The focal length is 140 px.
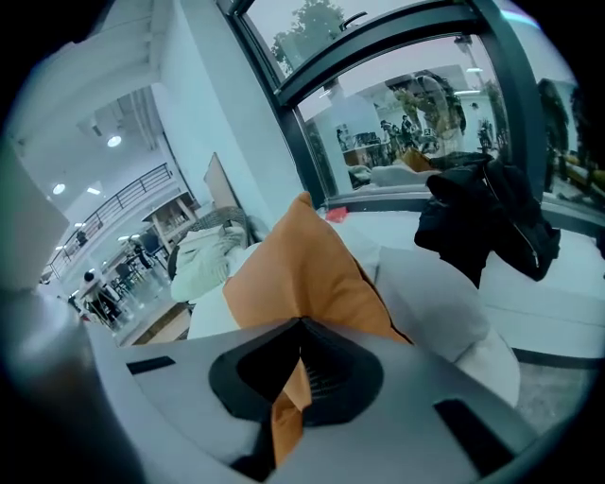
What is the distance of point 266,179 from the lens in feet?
1.940

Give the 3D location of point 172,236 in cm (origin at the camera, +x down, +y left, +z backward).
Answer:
(-10.9, 142.3, -124.6)

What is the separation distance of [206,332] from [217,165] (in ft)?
2.972

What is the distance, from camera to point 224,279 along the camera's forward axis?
46.5 cm

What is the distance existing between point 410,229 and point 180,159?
301.9 centimetres

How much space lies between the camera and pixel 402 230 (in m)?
0.416

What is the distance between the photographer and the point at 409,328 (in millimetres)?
181

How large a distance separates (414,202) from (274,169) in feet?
2.002

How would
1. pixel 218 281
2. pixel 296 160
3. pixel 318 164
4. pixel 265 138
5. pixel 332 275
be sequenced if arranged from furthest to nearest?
pixel 318 164, pixel 296 160, pixel 265 138, pixel 218 281, pixel 332 275

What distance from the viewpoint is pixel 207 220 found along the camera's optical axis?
31.03 inches

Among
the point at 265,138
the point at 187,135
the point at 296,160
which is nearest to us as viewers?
the point at 265,138

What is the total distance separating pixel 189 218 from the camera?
1.350m

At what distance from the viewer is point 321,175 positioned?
0.778 m

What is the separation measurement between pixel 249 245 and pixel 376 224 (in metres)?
0.540

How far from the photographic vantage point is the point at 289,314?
113mm

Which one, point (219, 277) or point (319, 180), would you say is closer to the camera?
point (219, 277)

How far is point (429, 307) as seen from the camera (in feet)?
0.612

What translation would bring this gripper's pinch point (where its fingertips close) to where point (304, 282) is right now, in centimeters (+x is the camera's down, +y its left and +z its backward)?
(-2.2, -0.9, -1.5)

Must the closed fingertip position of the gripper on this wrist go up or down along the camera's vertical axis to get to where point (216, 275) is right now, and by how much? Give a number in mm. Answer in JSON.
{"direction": "down", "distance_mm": 51}

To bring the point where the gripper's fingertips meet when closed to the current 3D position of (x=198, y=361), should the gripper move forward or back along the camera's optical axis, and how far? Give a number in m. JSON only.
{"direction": "back", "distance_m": 0.064}

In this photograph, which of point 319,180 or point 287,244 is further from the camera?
point 319,180

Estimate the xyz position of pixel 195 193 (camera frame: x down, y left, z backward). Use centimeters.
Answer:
(-90.7, 181.2, -200.4)

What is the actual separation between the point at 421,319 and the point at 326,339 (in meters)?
0.224

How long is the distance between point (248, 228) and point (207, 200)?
1.407m

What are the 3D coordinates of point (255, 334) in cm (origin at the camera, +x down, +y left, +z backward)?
(5.5, 2.9, -7.9)

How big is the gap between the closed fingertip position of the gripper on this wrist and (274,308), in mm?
22
